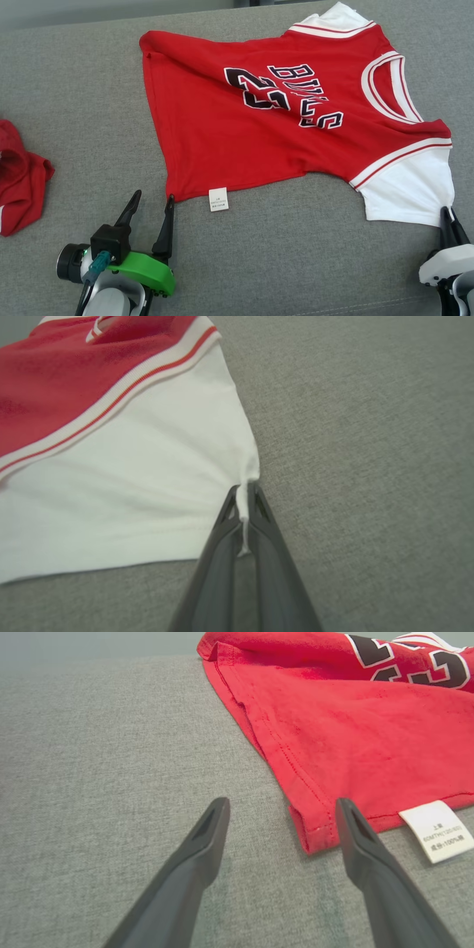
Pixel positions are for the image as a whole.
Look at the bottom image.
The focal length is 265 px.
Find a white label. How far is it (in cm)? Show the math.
Location: (437, 830)
Endpoints: (421, 804), (455, 855)
Span in pixels = √((455 - 421)² + (855 - 804)²) = 61 px
Physical span ≈ 3.0 cm
Depth = focal length · physical span / span in pixels = 265 · 3.0 / 61 = 13.0 cm
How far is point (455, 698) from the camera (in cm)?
21.0
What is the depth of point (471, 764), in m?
0.17
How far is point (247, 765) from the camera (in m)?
0.17
